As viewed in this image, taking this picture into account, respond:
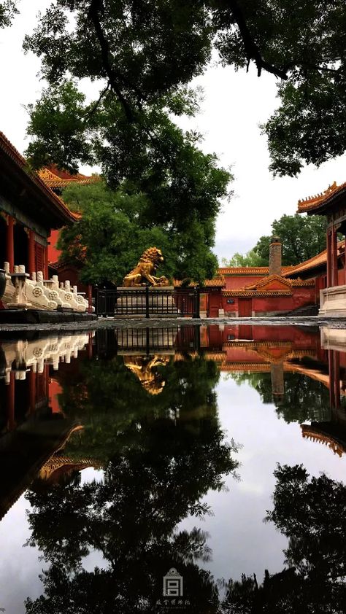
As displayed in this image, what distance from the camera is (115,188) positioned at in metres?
11.2

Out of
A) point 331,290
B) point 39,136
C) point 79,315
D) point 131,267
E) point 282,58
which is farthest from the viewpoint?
point 131,267

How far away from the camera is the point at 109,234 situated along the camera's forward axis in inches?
877

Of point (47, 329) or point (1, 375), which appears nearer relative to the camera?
point (1, 375)

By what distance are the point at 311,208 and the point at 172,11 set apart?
15.2m

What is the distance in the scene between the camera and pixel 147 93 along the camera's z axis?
9281 mm

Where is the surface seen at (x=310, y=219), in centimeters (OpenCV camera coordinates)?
(1189, -753, 4369)

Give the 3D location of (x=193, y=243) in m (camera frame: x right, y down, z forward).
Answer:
(0.91, -2.86, 22.88)

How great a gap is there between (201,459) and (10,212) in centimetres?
1416

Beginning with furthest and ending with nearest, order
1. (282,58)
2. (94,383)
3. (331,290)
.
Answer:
(331,290), (282,58), (94,383)

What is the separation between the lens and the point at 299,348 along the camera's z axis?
502cm

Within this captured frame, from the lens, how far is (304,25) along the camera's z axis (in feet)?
24.2

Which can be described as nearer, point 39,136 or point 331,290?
point 39,136

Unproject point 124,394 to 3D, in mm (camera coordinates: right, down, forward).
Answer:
(-223, 401, 2322)

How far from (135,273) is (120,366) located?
15.8 meters

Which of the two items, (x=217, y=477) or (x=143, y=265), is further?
(x=143, y=265)

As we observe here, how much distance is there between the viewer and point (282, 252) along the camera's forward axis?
4438 cm

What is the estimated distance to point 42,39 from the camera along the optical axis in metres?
8.67

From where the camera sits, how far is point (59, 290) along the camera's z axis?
47.3ft

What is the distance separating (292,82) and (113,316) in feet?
46.7

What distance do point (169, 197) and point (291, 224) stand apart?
3525cm

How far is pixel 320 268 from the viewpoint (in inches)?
1128

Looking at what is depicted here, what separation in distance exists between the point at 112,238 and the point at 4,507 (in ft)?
70.2
